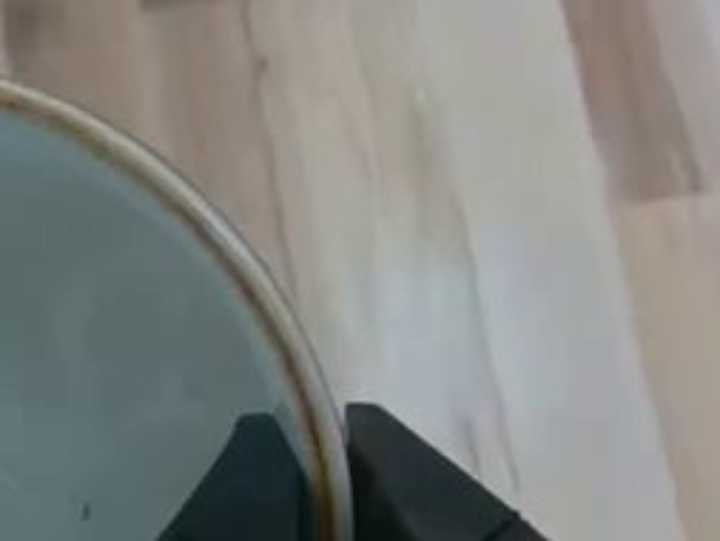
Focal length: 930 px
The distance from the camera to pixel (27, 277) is 107mm.
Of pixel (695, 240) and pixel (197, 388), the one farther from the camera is pixel (695, 240).
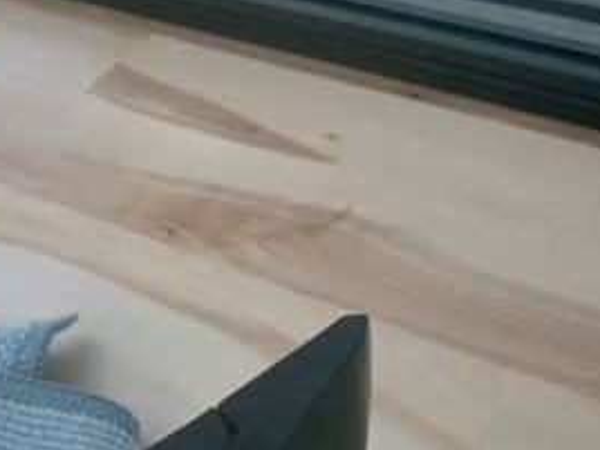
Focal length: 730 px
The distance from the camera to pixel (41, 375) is 186mm.
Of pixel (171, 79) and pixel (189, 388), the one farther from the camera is pixel (171, 79).
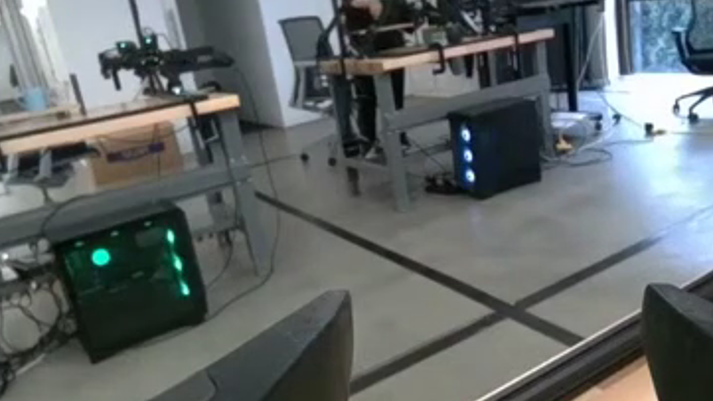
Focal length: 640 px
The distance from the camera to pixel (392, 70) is 3284mm.
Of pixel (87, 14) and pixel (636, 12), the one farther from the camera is pixel (636, 12).
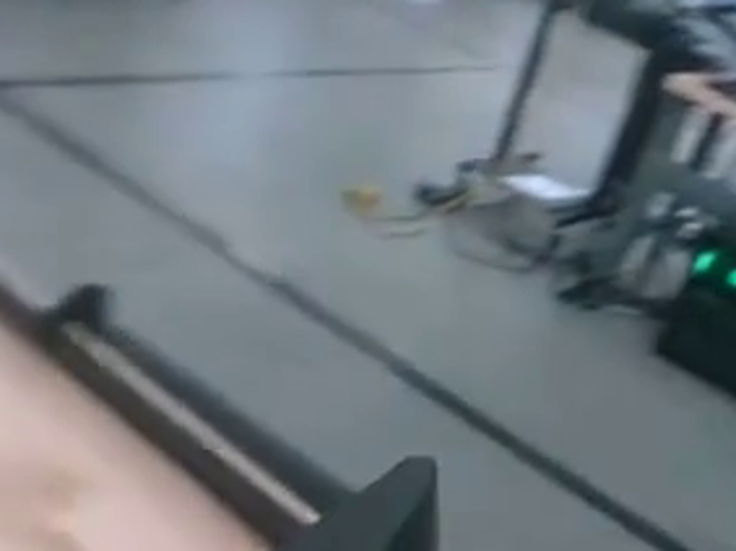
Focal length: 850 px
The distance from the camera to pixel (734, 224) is 2585mm.
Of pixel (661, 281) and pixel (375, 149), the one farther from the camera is pixel (375, 149).
